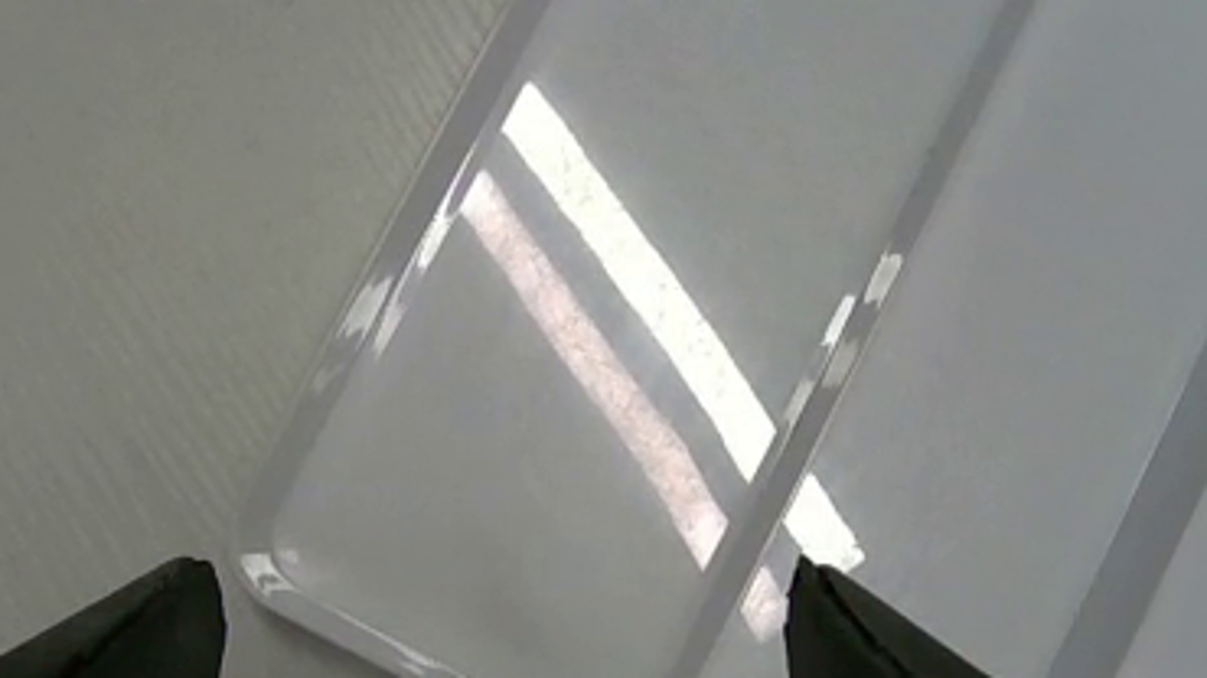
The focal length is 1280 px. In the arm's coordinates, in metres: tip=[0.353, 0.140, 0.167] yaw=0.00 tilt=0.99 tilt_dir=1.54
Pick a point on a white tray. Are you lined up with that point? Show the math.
White tray: at (1016, 164)
Going straight down, the gripper lands at: (501, 591)
Gap right in the image ~ 0.124 m
Gap up in the image ~ 0.104 m
Image right, in the arm's axes = (cos(yaw), sin(yaw)) = (cos(0.00), sin(0.00)) = (1.000, 0.000)
Image up, in the arm's axes = (-sin(yaw), cos(yaw)) = (0.000, 1.000)
Move = gap right * image right + gap up * image up = 0.124 * (1.000, 0.000) + 0.104 * (0.000, 1.000) = (0.124, 0.104) m
Target = tip + move = (0.353, 0.140) + (0.124, 0.104) = (0.477, 0.244) m
Length of the move = sqrt(0.124**2 + 0.104**2) = 0.162 m
Lined up (within 0.02 m)? 0.162 >= 0.02, so no
